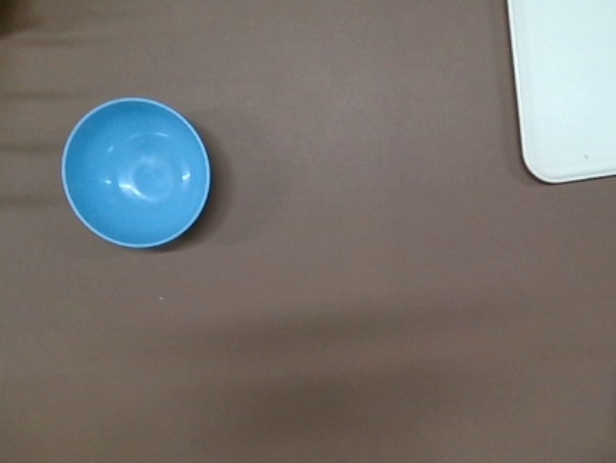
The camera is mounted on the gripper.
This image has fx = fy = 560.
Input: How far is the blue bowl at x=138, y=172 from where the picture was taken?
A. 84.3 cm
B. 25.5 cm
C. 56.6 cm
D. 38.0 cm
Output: C
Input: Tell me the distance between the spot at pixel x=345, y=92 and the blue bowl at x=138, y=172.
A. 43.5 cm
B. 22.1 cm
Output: B
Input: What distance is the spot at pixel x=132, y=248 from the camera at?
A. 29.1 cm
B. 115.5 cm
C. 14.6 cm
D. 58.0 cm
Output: D
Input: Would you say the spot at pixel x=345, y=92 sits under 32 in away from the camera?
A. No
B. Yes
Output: B
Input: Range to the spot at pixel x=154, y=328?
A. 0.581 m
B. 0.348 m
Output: A
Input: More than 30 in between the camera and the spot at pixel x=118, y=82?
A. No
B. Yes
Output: A
